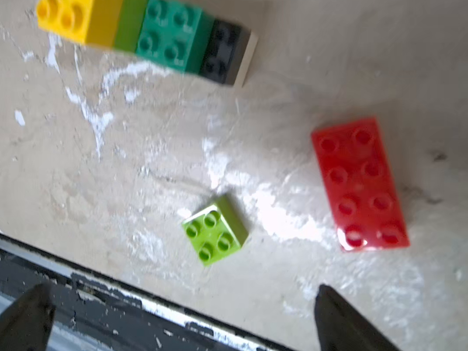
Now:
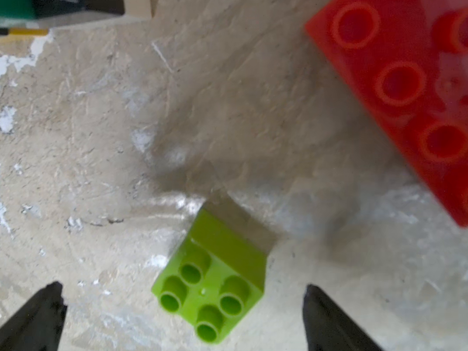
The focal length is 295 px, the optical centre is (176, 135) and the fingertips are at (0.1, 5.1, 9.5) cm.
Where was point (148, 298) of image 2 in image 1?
[169, 232]
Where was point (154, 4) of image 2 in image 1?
[245, 82]
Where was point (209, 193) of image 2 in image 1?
[231, 188]
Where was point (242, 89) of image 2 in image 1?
[272, 144]
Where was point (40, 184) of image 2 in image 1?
[134, 139]
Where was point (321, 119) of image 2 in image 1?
[304, 178]
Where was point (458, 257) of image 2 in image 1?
[343, 274]
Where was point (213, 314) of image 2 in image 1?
[210, 247]
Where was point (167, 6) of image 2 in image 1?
[251, 86]
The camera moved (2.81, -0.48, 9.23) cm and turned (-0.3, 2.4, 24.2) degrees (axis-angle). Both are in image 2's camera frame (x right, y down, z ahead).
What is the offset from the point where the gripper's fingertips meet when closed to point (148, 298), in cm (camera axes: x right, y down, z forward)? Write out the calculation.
In image 1: (169, 232)
Lens distortion: small
Corrected for the turn = (169, 232) rotated by (0.3, -2.4, -24.2) degrees = (197, 227)
Parallax in y = 227 - 298 = -71 px
Pixels from centre = 227 - 135 = 92 px
Depth = (focal length · move down - pixels from centre · move ahead) / parallax = (295 · (-0.48) - 92 · 9.23) / (-71) = (-141.6 - 849.16) / (-71) = -990.76 / (-71) = 14.0 cm
Right of the camera ≈ -1.3 cm
Down from the camera ≈ 7.2 cm
Offset = (right, down, depth) - fingertips = (-1.3, 7.2, 14.0) - (0.1, 5.1, 9.5) = (-1.4, 2.1, 4.5) cm
Between the fingers? no
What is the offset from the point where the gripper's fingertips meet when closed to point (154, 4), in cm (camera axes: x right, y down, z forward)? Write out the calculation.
In image 1: (245, 82)
Lens distortion: small
Corrected for the turn = (245, 82) rotated by (0.3, -2.4, -24.2) degrees = (205, 60)
Parallax in y = 60 - 4 = 56 px
Pixels from centre = 60 - 135 = -75 px
Depth = (focal length · move down - pixels from centre · move ahead) / parallax = (295 · (-0.48) - (-75) · 9.23) / 56 = (-141.6 - (-692.25)) / 56 = 550.65 / 56 = 9.8 cm
Right of the camera ≈ -0.7 cm
Down from the camera ≈ -4.1 cm
Offset = (right, down, depth) - fingertips = (-0.7, -4.1, 9.8) - (0.1, 5.1, 9.5) = (-0.8, -9.2, 0.3) cm
Between the fingers? no
